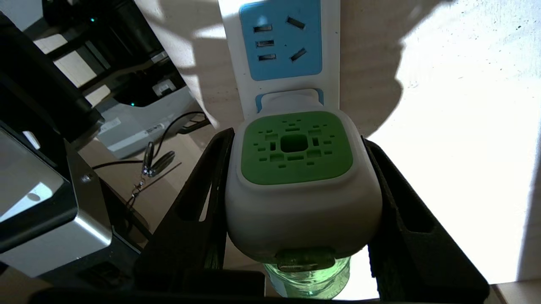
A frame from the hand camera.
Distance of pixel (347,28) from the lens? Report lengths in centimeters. Close to 15.5 cm.
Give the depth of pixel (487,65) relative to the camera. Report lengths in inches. Depth: 5.9 in.
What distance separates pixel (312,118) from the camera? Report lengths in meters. 0.102 m.
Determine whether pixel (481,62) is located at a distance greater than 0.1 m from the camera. yes
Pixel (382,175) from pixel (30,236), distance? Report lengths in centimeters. Best guess: 39.9 cm.
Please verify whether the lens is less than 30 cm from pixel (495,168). yes
